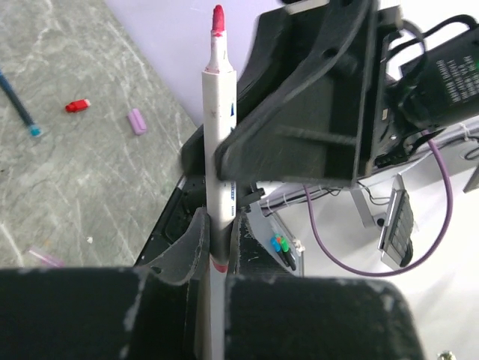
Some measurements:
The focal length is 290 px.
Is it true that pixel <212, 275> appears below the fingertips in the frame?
yep
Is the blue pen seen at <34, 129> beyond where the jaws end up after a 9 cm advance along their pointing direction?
yep
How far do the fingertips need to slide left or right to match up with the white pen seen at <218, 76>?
0.1 cm to the left
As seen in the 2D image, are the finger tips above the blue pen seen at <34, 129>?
nope
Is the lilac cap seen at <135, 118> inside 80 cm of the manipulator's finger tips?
yep
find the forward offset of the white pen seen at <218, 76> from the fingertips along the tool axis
1.0 cm
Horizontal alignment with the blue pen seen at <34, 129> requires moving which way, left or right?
left
